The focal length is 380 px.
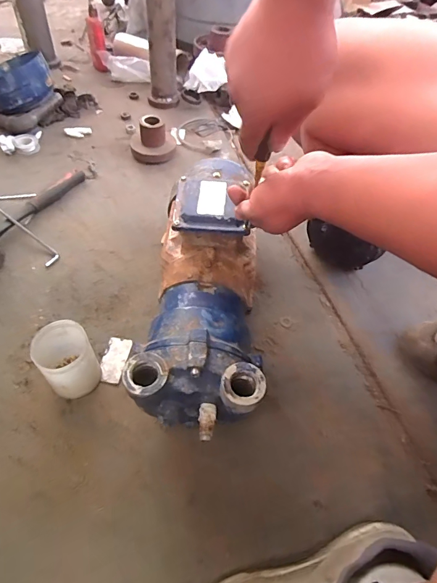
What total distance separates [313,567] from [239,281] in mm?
361

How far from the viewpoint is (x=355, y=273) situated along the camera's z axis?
0.766 metres

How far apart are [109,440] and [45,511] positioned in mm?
111

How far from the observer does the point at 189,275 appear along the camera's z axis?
54.9cm

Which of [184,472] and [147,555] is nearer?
[147,555]

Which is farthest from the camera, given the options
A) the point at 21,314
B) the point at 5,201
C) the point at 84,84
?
the point at 84,84

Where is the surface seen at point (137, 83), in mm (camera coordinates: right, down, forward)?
(-266, -683, 1239)

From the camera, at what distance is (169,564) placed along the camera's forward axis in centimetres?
46.6

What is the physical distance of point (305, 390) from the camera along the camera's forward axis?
2.014 feet

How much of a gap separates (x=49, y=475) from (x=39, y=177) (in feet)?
2.131

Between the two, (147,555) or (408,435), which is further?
(408,435)

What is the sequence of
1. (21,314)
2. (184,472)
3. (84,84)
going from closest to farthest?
(184,472)
(21,314)
(84,84)

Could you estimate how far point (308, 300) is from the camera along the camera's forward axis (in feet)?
2.378

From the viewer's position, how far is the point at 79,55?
4.466ft

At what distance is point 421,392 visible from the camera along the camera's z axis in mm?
618

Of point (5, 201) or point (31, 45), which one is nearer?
point (5, 201)

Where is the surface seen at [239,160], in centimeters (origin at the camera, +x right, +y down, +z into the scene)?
(5.7, -35.4, 101.9)

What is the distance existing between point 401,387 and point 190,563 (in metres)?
0.412

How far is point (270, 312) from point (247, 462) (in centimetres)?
26.1

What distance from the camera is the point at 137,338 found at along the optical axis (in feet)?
2.117

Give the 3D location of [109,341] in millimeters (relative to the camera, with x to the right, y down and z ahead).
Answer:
(-184, 84, 637)

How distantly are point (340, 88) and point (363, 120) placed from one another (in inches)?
1.71

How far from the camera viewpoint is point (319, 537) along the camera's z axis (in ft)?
1.591
